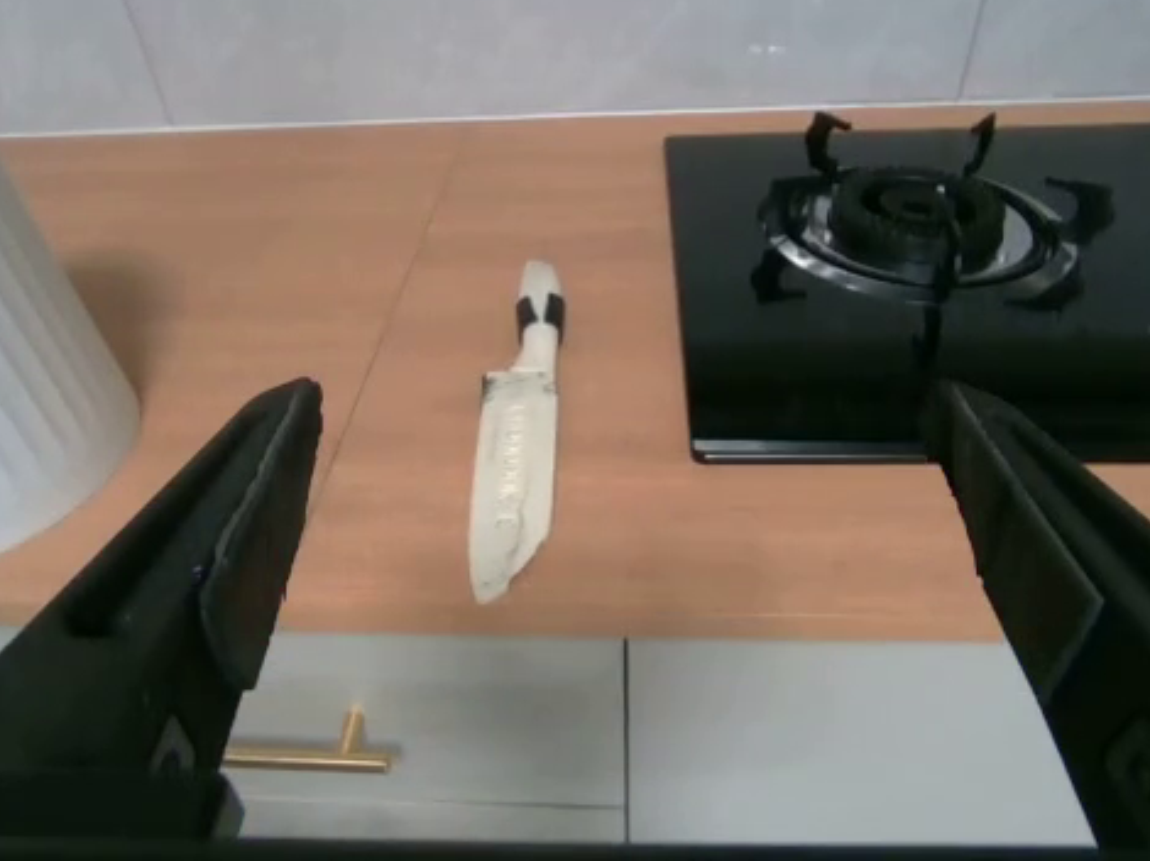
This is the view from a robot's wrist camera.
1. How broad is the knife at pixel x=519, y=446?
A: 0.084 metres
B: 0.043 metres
B
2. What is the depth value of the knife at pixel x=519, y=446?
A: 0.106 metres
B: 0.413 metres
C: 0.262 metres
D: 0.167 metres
B
